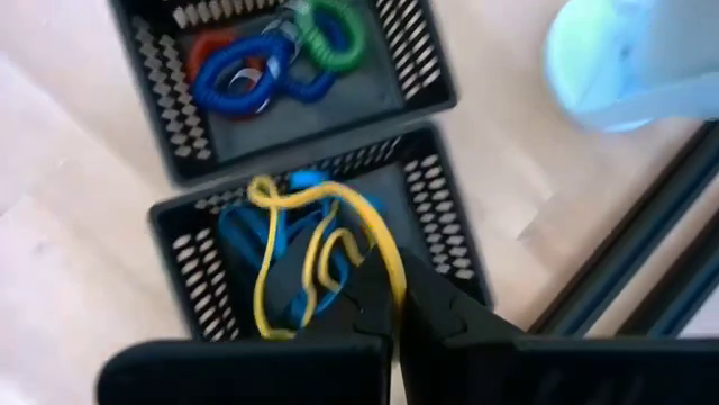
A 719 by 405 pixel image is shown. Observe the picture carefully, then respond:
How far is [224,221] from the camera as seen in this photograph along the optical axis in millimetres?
216

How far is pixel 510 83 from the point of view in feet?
0.854

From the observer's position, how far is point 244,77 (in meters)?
0.226

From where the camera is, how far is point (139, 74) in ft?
0.576

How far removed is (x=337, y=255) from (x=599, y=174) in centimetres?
21.0

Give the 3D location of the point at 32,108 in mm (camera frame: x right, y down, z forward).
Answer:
(-197, -55, 219)

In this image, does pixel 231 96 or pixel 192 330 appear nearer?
pixel 192 330

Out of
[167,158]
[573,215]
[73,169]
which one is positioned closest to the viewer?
[167,158]

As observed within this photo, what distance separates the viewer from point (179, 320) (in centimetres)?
23.1

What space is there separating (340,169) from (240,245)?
0.075 m

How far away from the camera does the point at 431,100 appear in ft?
0.700

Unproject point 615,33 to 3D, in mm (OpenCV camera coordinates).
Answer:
(181, -118, 256)

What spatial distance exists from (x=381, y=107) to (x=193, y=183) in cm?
12.8

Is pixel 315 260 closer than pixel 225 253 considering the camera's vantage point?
Yes

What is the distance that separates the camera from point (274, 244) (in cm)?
20.0

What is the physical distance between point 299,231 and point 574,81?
0.217 m

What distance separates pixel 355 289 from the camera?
0.248ft

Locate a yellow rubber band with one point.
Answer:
(328, 245)
